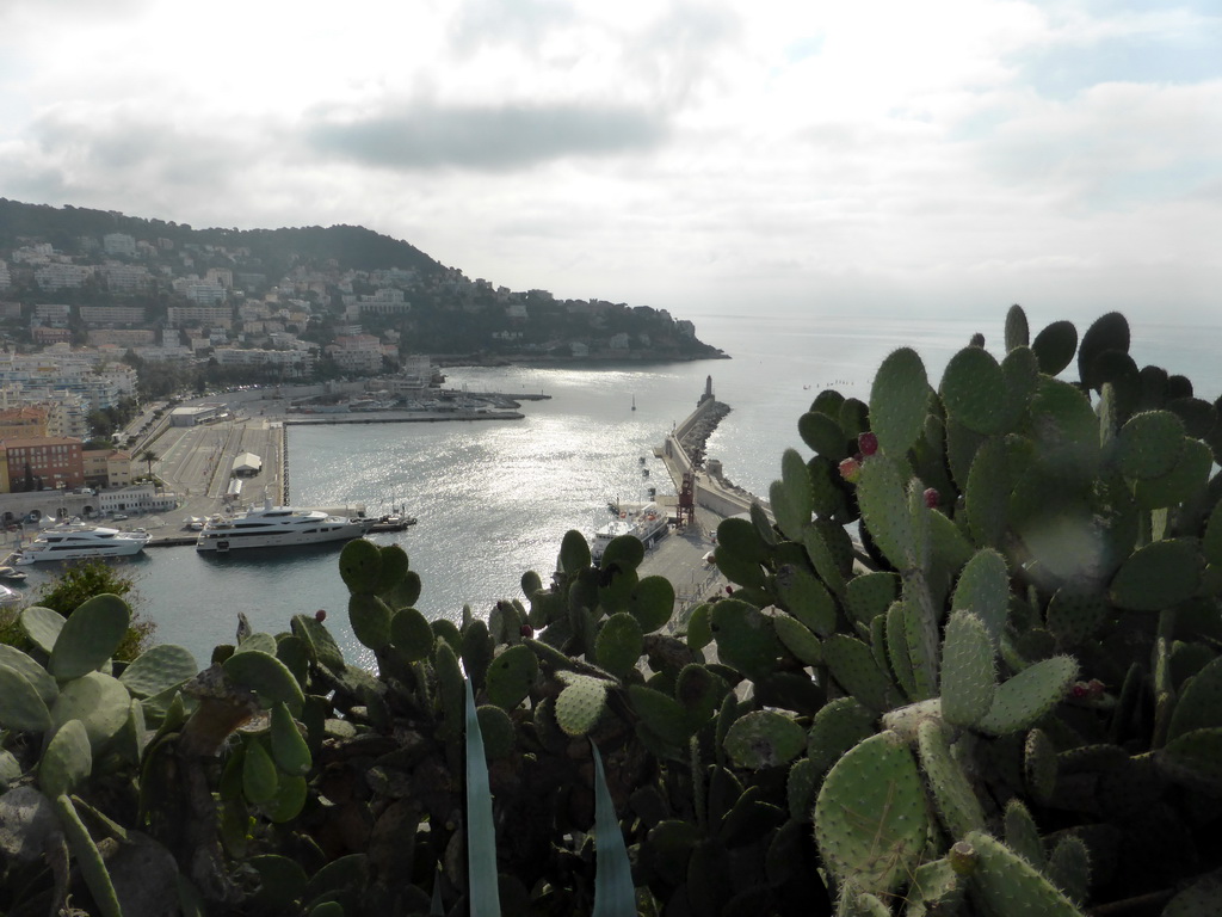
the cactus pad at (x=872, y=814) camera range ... 213.1 cm
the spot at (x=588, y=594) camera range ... 250.2 cm
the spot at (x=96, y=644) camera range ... 229.1 cm
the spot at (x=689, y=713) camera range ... 238.6 cm
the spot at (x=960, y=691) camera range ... 213.1 cm
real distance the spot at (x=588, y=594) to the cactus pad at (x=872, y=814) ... 74.4 cm
